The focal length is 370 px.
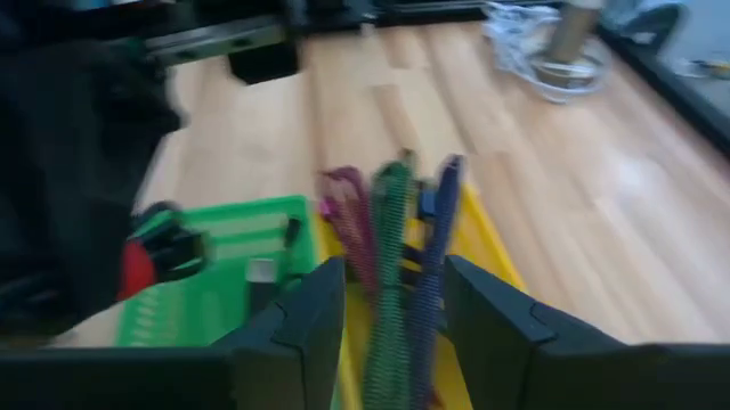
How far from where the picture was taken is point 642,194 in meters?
0.333

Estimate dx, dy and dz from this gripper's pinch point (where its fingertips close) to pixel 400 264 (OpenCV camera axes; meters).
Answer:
(0.012, 0.015, 0.109)

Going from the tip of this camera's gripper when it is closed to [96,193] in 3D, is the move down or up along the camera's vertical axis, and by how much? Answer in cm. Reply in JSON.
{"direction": "up", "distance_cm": 2.3}

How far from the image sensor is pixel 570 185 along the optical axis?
340 millimetres

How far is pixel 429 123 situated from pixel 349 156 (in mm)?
97

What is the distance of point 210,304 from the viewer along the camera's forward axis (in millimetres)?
266

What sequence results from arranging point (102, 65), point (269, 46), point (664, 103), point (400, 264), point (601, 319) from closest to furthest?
point (102, 65)
point (269, 46)
point (400, 264)
point (601, 319)
point (664, 103)

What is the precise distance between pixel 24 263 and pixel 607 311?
1.069 ft

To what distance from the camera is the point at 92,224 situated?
0.367ft

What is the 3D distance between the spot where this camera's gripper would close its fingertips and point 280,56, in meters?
0.098

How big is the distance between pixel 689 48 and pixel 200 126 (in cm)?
61.6

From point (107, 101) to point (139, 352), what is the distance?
10.6 cm

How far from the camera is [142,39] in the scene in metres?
0.120

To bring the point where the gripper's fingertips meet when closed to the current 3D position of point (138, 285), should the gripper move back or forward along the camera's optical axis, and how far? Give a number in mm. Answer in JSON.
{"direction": "forward", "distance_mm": 26}

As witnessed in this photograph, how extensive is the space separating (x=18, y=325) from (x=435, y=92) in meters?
0.400

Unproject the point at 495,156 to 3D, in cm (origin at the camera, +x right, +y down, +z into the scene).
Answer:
(13.1, -5.0, 36.2)

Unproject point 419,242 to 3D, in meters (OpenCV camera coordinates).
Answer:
(0.037, 0.022, 0.239)

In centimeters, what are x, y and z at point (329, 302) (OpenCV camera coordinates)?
(-0.7, 1.9, 7.4)

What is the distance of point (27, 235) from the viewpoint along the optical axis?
0.354 ft

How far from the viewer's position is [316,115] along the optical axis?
15.65 inches

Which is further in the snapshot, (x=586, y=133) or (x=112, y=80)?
(x=586, y=133)

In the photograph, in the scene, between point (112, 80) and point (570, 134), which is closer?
point (112, 80)

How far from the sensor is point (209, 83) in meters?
0.432

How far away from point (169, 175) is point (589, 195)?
386 mm

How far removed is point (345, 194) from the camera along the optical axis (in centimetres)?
24.2

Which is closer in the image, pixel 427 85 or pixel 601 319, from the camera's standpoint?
pixel 601 319

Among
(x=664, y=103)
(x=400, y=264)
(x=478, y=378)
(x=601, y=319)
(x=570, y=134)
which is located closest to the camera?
(x=478, y=378)
